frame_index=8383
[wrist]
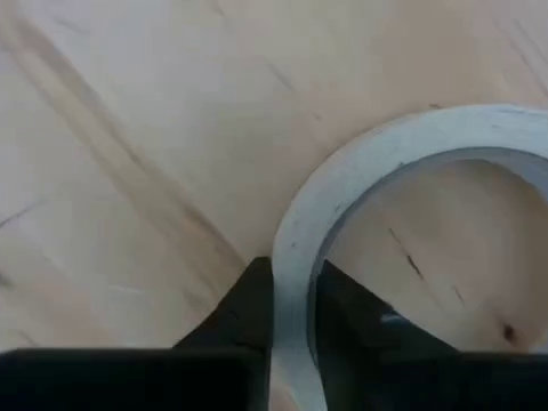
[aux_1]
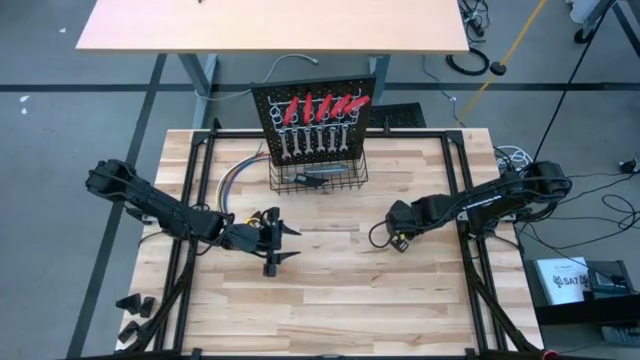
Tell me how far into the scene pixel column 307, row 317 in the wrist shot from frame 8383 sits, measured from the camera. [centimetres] 9.4cm.
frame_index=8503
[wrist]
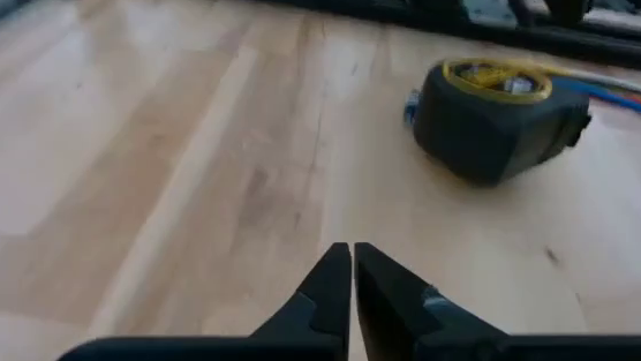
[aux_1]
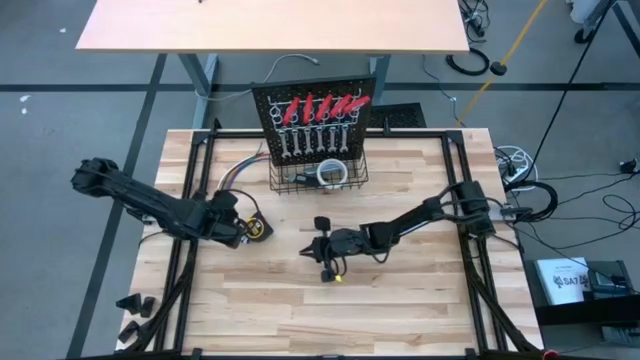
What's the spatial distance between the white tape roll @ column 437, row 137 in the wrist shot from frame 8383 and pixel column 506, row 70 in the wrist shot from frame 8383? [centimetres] approx 3.5cm
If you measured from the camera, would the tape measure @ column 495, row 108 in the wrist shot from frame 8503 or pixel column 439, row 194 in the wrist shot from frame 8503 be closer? The closer one is the tape measure @ column 495, row 108 in the wrist shot from frame 8503.
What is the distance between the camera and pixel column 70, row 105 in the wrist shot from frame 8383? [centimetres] It's 9.5cm away.
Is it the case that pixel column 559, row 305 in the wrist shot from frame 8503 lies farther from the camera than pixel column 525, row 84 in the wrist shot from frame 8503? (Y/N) N
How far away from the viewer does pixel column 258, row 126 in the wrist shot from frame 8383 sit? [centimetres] The depth is 10.0cm.
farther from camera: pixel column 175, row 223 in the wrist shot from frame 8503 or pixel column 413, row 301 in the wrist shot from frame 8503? Pixel column 175, row 223 in the wrist shot from frame 8503 is more distant.
